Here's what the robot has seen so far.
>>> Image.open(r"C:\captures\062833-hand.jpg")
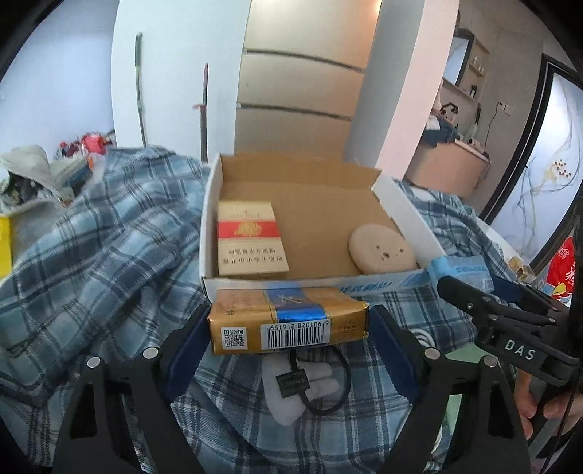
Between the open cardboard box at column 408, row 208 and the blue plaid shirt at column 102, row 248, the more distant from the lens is the open cardboard box.
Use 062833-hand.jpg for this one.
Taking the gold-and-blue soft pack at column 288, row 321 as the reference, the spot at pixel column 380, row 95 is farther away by 0.888 m.
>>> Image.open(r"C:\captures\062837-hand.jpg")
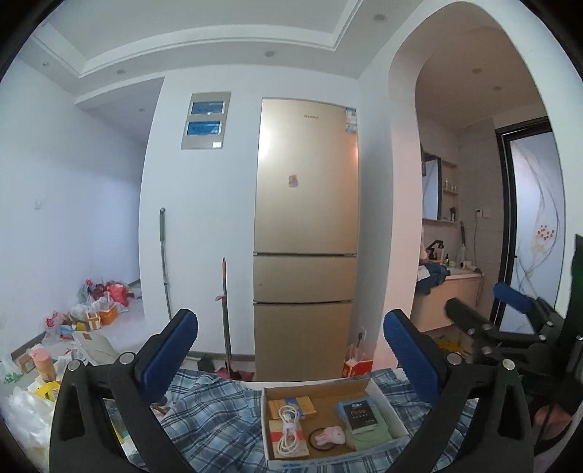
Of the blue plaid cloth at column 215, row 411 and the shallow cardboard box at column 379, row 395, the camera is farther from the shallow cardboard box.
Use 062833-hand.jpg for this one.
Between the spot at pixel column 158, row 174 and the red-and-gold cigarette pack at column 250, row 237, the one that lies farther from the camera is the spot at pixel column 158, row 174.
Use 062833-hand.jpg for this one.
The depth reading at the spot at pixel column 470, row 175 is 1.217 m.
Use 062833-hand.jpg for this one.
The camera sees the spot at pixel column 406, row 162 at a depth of 1.140 m.
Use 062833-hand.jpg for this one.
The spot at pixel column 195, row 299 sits 0.160 m from the camera.
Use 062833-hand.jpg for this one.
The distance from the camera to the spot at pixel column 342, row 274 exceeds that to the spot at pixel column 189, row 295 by 0.045 m.
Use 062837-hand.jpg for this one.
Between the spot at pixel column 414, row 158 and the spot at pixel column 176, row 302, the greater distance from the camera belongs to the spot at pixel column 176, row 302.
